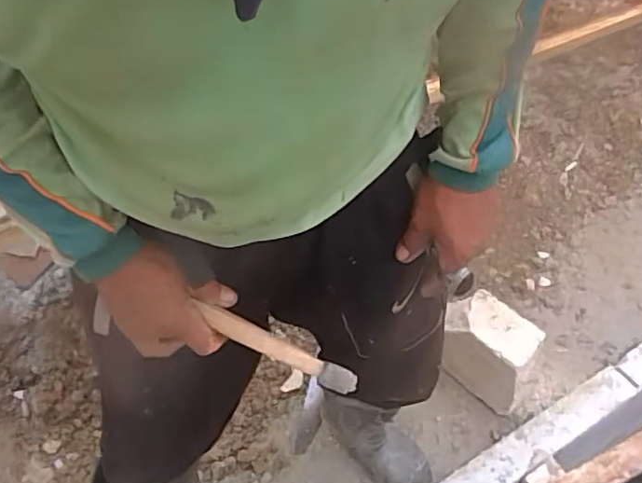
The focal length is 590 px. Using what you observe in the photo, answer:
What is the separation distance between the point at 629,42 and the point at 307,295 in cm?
165.5

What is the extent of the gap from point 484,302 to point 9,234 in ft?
2.91

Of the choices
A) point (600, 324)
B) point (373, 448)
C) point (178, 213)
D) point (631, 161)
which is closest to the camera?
point (178, 213)

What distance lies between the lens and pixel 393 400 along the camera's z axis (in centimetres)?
79.3

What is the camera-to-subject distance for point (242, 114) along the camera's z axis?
339 millimetres

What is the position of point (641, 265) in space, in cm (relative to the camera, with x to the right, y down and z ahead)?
(75.3, 5.6, 140.0)

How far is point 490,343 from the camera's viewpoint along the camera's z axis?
107.8 cm

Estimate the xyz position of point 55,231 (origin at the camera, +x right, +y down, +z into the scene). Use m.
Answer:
(-0.221, -0.008, 0.484)

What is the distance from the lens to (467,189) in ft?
1.74

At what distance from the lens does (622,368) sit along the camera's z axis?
4.092ft

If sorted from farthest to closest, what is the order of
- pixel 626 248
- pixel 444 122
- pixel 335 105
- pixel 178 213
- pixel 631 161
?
pixel 631 161
pixel 626 248
pixel 444 122
pixel 178 213
pixel 335 105

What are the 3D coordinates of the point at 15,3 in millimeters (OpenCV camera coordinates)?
(-133, -103, 253)

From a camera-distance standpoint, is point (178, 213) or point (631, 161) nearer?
point (178, 213)

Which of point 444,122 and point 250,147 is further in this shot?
point 444,122

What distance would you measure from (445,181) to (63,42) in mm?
351

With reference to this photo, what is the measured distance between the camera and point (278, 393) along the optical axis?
4.088 feet

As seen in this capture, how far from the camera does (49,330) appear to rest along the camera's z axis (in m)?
1.18

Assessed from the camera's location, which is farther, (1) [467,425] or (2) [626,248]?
(2) [626,248]

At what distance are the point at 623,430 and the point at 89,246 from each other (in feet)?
3.89

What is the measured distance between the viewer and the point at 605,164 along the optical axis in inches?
63.17

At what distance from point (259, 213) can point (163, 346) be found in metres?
0.24

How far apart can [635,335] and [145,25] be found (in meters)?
1.31

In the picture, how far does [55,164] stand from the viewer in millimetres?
475
